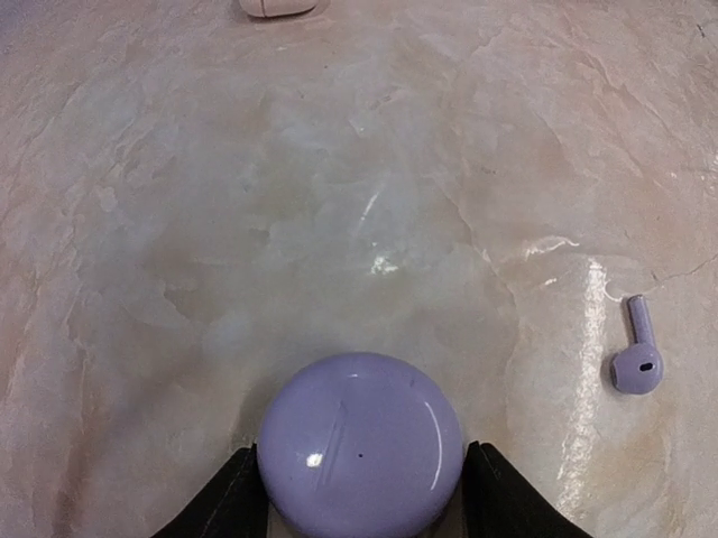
Question: Depth to the round lilac charging case at (359, 443), please.
Answer: About 83 mm

Question: Could you estimate how far point (548, 105) is from the camera?
Answer: About 145 mm

Question: Which sits closer to the camera, point (84, 150) or point (18, 294), in this frame?
Answer: Point (18, 294)

Question: depth of point (284, 363)
Answer: About 109 mm

Question: Please report the distance between the lens and point (241, 138).
Answer: About 141 mm

Question: Depth reading at point (662, 209)?
Answer: About 125 mm

